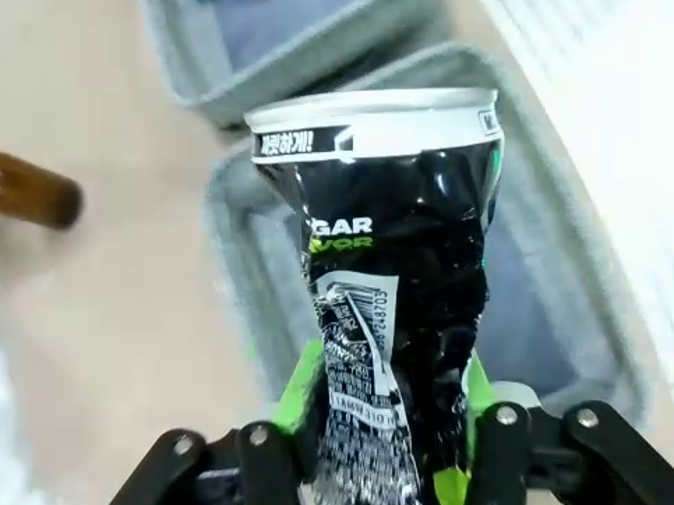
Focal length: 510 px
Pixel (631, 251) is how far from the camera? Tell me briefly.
Pixel (631, 251) sits 18.0 inches from the camera.
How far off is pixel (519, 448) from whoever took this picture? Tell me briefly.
Pixel (519, 448) is at a depth of 3.6 inches.
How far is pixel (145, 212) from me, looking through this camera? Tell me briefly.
From the lens, pixel (145, 212) is about 17.6 inches away.
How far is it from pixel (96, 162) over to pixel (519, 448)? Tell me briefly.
Measured in 3D, the distance from pixel (96, 162) to pixel (519, 448) is 19.4 inches.
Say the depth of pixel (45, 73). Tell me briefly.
The camera is separated from pixel (45, 73) by 20.6 inches.
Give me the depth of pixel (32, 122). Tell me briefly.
Relative to the camera, pixel (32, 122) sits at a depth of 20.2 inches.
